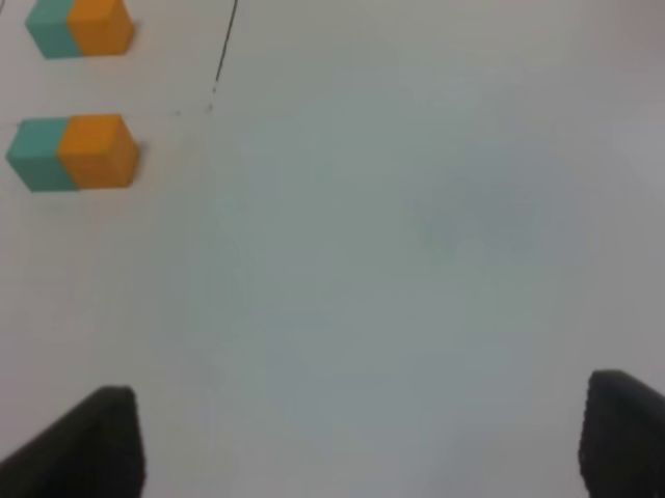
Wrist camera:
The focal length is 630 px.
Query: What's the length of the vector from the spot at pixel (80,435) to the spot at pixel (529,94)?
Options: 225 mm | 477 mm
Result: 477 mm
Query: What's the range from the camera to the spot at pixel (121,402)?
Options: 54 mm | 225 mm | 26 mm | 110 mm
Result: 110 mm
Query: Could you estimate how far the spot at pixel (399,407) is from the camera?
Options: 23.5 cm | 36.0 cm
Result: 36.0 cm
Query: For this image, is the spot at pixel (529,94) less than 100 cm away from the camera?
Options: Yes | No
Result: Yes
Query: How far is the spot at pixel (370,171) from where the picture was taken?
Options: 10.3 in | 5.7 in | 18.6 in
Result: 18.6 in
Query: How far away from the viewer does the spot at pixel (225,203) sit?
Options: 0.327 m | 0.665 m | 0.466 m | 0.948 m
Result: 0.466 m
